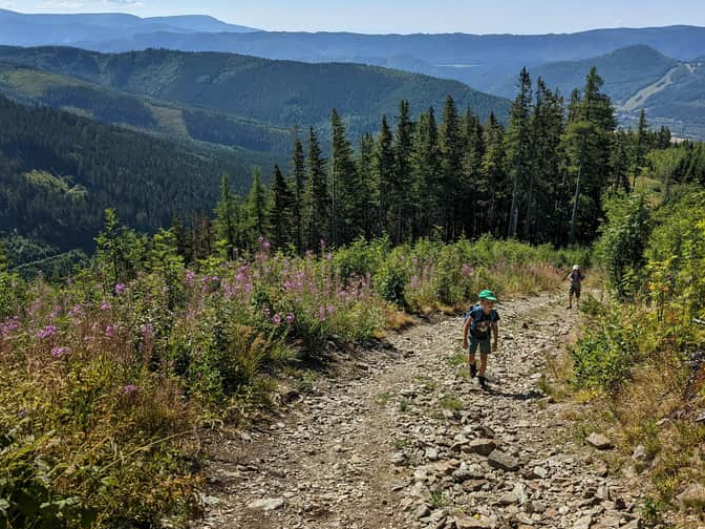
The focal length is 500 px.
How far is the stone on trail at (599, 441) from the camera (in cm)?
614.8
